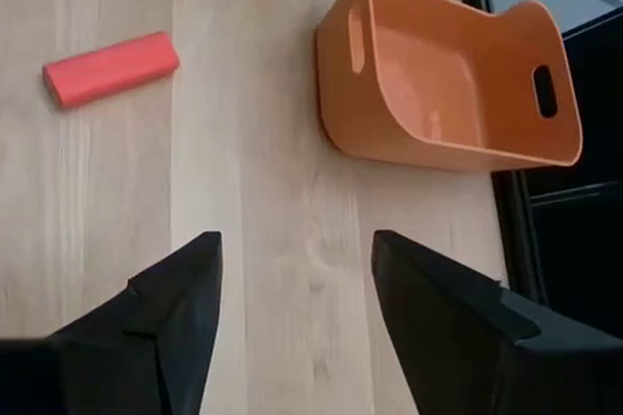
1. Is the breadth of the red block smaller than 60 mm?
yes
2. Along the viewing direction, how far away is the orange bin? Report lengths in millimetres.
Somewhere near 400 mm.
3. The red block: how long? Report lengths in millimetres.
Somewhere around 75 mm.
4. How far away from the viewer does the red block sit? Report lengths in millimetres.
Its depth is about 254 mm.
